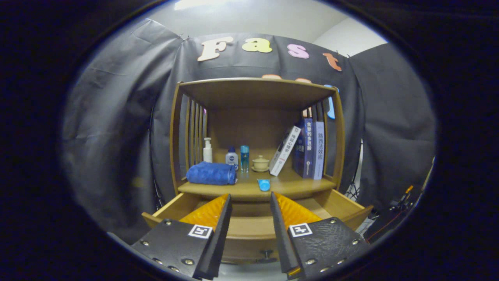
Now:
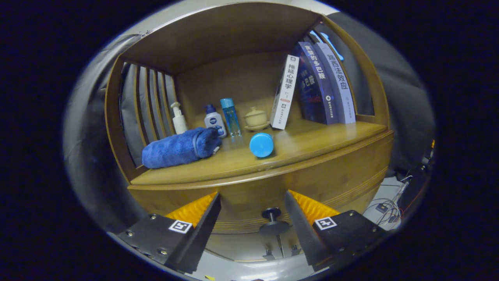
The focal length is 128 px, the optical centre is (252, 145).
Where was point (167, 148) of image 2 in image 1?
[210, 174]
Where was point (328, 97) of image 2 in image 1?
[308, 162]
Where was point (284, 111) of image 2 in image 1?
[279, 165]
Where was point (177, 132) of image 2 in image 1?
[205, 159]
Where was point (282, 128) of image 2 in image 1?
[276, 175]
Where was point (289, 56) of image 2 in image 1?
[294, 127]
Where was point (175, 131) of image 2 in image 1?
[203, 157]
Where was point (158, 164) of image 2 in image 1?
[200, 181]
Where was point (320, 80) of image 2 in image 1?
[306, 151]
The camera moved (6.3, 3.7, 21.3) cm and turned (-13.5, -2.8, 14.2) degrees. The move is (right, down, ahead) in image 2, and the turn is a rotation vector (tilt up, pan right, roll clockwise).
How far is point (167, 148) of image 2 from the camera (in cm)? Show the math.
Same point in image 1: (210, 174)
Lens distortion: too large to triangulate
Estimated depth ≈ 20.4 cm
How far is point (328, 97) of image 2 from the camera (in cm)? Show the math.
Same point in image 1: (308, 162)
Lens distortion: too large to triangulate
Estimated depth ≈ 24.0 cm
